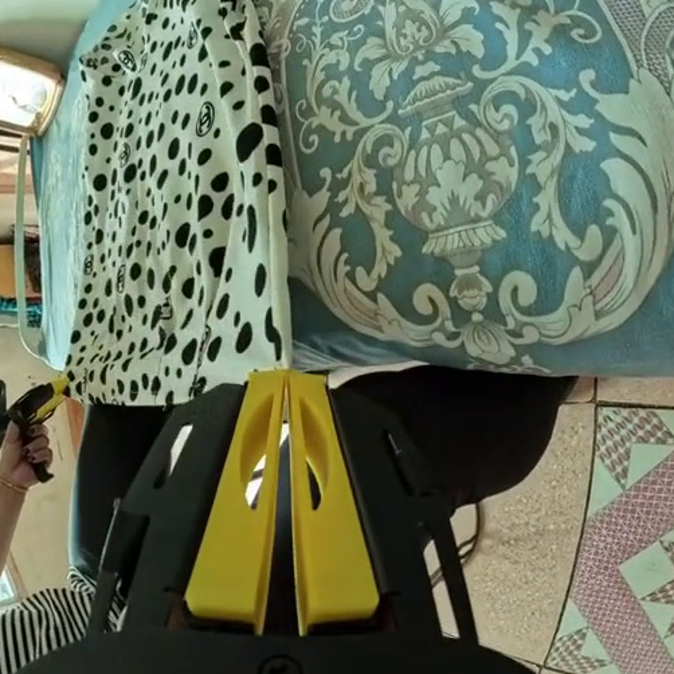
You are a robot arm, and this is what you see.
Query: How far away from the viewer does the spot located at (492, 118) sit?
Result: approx. 17.4 cm
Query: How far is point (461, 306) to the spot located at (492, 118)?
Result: approx. 10.2 cm
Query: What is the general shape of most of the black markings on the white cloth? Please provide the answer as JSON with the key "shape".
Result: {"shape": "oval"}
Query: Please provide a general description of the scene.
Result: A white cloth with black markings lies on a surface covered in blue material with an ornate pale pattern. A black and yellow gripper extends towards the cloth from the bottom of the picture, and a hand at the left holds a similar device. Part of a patterned floor is visible at the lower right.
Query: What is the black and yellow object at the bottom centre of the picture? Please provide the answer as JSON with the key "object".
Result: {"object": "gripper"}
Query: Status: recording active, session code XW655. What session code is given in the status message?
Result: The session code is XW655.
